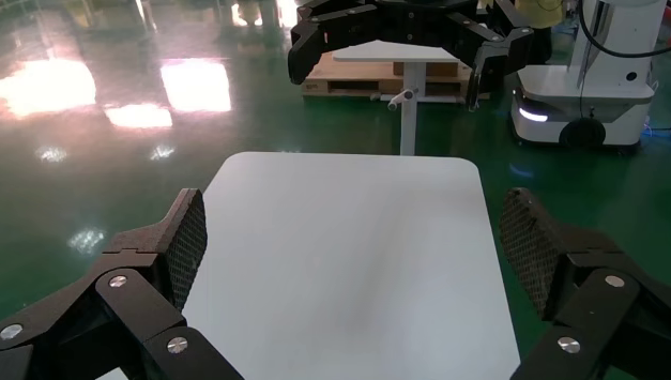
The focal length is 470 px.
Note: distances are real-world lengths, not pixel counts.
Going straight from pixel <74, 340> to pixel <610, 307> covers 111 millimeters.
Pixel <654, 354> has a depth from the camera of 102 millimeters.
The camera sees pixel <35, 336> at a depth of 90 millimeters.
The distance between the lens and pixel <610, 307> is 98 millimeters.
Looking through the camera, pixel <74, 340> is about 96 millimeters away.
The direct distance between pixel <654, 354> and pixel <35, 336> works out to 128 millimeters.
